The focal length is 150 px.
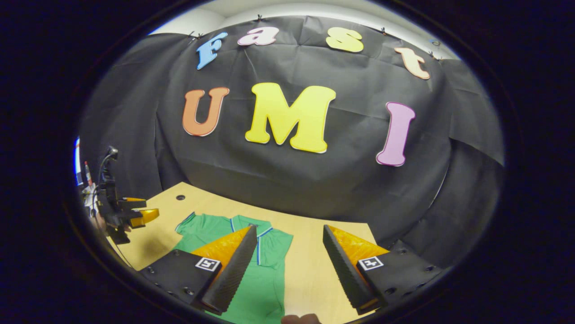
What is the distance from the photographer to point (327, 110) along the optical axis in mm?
515

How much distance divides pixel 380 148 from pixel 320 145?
0.25 m

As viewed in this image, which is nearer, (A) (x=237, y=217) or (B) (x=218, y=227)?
(B) (x=218, y=227)

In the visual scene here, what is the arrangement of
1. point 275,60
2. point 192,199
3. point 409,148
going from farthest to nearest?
point 192,199 → point 275,60 → point 409,148

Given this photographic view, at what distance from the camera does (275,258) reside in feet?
1.27

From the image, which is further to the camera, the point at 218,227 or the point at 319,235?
the point at 319,235

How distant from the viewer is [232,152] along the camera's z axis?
634 mm

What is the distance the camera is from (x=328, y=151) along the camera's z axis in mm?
554

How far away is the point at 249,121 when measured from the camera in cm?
59.0

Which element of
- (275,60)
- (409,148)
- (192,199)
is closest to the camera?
(409,148)

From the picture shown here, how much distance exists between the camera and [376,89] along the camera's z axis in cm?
45.0

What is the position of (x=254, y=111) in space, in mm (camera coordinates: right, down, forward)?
(-143, -268, 573)

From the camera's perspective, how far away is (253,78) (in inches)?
21.09

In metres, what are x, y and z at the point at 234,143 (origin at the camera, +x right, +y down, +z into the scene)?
(-0.246, -0.117, 0.621)

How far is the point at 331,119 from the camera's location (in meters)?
0.52

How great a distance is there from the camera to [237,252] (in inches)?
3.40

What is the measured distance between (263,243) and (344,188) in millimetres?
418

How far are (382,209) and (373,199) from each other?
0.323 ft

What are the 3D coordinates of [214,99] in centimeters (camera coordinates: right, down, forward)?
(-36.5, -37.1, 57.2)

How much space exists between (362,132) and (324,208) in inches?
16.51

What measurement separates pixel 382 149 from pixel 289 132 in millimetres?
398

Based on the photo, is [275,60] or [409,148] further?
[275,60]

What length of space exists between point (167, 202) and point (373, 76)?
1212mm
